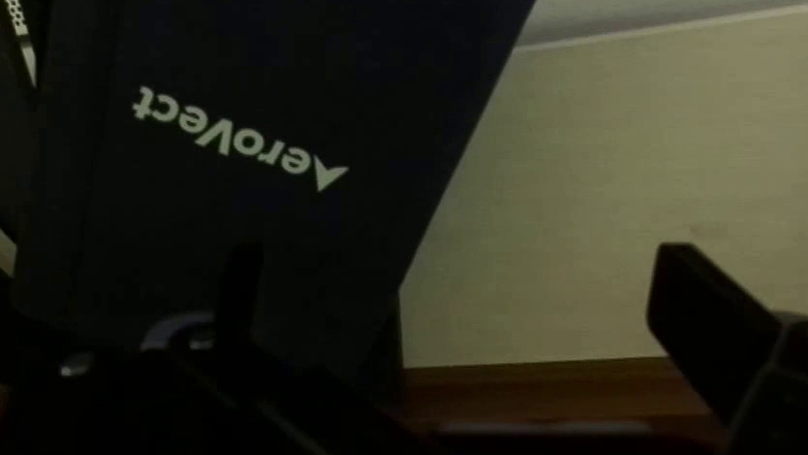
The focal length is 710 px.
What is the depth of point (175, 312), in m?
0.27
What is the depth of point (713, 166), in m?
0.26
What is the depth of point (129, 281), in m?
0.27
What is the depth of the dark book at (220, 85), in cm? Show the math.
Physical span ≈ 14.3 cm
Endpoints: (44, 61), (477, 121)
Apparent span = √((477 - 44)² + (121 - 61)²) = 437 px
Depth = focal length · physical span / apparent span = 710 · 14.3 / 437 = 23.2 cm
